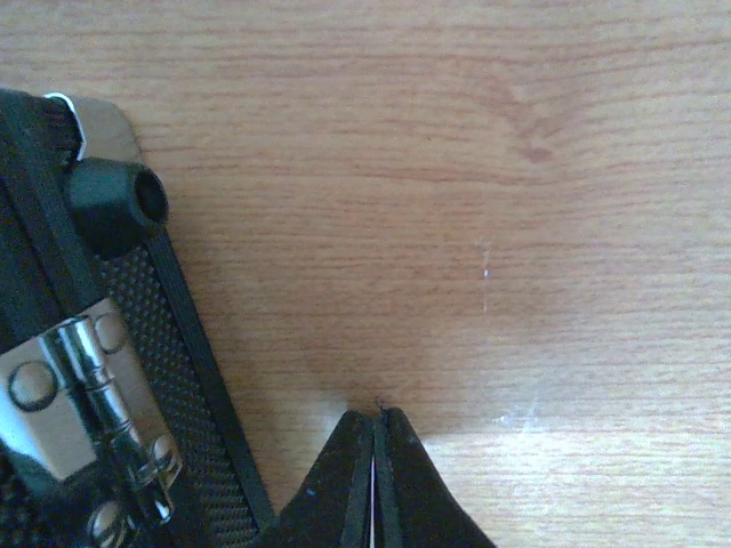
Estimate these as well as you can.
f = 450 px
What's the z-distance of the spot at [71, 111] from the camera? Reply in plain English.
The spot at [71, 111] has a depth from the camera of 6.7 cm.
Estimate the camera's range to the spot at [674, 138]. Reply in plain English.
In this image, the depth of the spot at [674, 138] is roughly 7.4 cm.
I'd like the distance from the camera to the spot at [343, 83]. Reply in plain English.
Seen from the camera, the spot at [343, 83] lies at a depth of 7.6 cm.
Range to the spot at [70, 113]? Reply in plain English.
The camera sees the spot at [70, 113] at a depth of 6.6 cm.
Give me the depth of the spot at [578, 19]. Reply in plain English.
The depth of the spot at [578, 19] is 7.0 cm.
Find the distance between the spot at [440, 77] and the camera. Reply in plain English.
Along the camera's viewing axis, the spot at [440, 77] is 7.4 cm out.
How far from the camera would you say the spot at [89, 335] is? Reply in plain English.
The distance between the lens and the spot at [89, 335] is 6.1 cm.
